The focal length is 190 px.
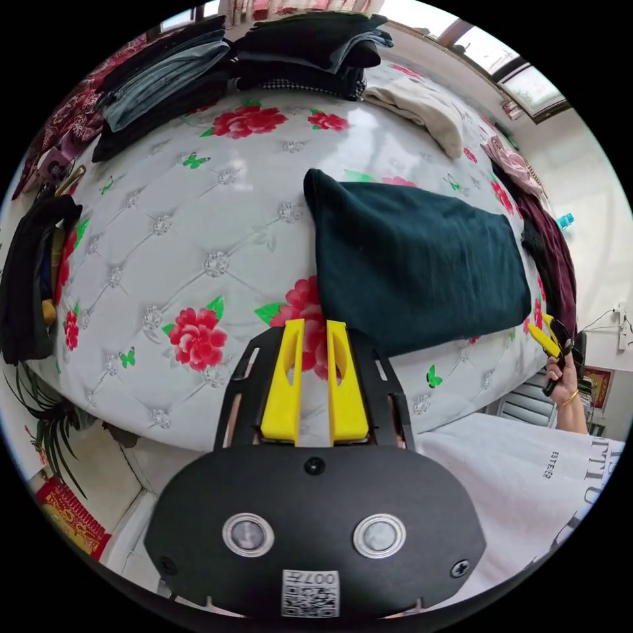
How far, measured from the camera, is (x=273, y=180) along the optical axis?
206mm

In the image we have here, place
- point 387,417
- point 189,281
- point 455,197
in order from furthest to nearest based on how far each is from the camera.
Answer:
1. point 455,197
2. point 189,281
3. point 387,417

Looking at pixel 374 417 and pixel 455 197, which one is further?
pixel 455 197

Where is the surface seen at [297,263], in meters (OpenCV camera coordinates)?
(-0.024, -0.067, 0.209)

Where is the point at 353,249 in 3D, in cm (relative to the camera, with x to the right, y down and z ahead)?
(4.3, -8.5, 20.8)

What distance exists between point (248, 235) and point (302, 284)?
9.0 cm

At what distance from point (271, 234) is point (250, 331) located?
4.62 inches

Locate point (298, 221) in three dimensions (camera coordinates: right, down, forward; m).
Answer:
(-0.024, -0.123, 0.210)

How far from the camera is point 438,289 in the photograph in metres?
0.217

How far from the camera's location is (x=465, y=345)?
24.0 cm

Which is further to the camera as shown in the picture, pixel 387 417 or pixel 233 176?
pixel 233 176

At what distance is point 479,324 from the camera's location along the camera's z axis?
0.227 meters

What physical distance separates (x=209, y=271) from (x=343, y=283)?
0.523 feet

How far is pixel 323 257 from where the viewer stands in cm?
20.1

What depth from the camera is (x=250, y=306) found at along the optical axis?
0.658 ft

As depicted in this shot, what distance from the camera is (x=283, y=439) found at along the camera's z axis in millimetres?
61

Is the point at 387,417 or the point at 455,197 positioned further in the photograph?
the point at 455,197

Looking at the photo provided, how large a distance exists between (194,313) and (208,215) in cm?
12.7

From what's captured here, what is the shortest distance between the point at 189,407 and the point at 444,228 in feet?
1.422

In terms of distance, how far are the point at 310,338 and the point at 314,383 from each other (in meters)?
0.052

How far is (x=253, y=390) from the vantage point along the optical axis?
0.074 meters

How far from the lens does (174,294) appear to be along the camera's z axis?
18.5cm

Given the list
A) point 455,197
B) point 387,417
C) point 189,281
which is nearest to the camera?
point 387,417
